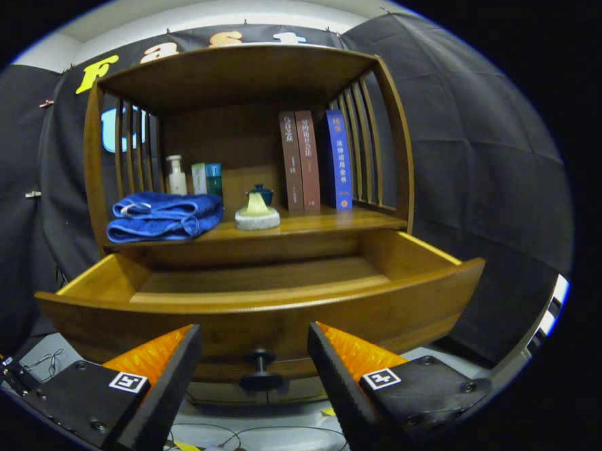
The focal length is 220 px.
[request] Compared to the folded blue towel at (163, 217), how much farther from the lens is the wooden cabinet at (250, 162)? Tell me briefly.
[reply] Looks like 32.7 cm.
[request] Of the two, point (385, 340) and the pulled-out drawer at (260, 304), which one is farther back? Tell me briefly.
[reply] Point (385, 340), I'd say.
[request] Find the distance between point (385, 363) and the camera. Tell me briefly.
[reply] About 8.1 cm from the camera.
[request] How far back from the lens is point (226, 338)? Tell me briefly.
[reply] Its depth is about 14.9 cm.
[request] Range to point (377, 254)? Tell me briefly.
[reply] The camera is 41.9 cm from point (377, 254).
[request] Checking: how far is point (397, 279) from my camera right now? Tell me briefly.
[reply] Its depth is about 35.1 cm.
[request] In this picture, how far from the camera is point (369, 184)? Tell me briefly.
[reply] About 48.1 cm from the camera.
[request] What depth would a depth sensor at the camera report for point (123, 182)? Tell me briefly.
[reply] I'd estimate 33.2 cm.
